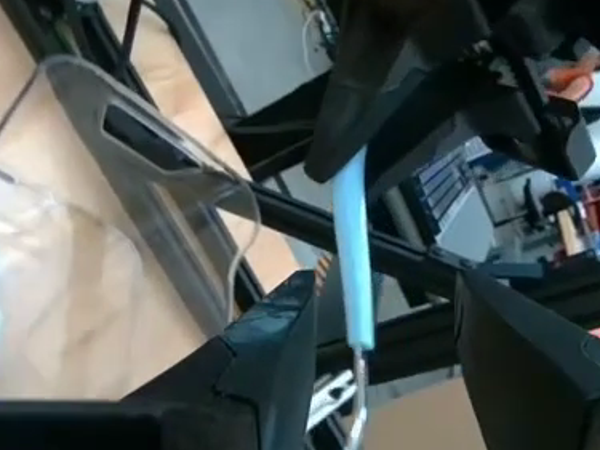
(1) teleop check: sideways distance from claw to the light-blue handle at pixel column 349, row 181? Use centimetres.
Solution: 0.4 cm to the left
(2) How far in front of the end effector tip, along its axis, is the light-blue handle at pixel column 349, row 181? Use centimetres.
Solution: about 7.9 cm
